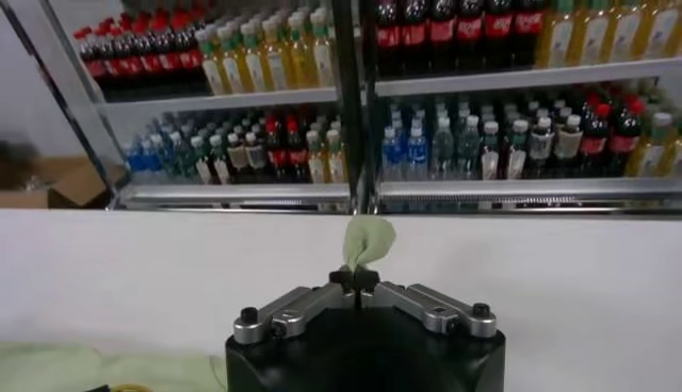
Relative to the camera, the spot at pixel column 596, row 314 sits at a depth of 26.5cm.
The camera sees the spot at pixel column 534, row 282 at a depth of 29.6cm.
Measured from the camera, the spot at pixel column 178, row 192 is 130.0cm away.
Checking the spot at pixel column 66, row 123 against the spot at pixel column 458, row 182, the one with less depth is the spot at pixel column 458, row 182.
The spot at pixel column 299, row 39 appears at a camera distance of 103.0cm.
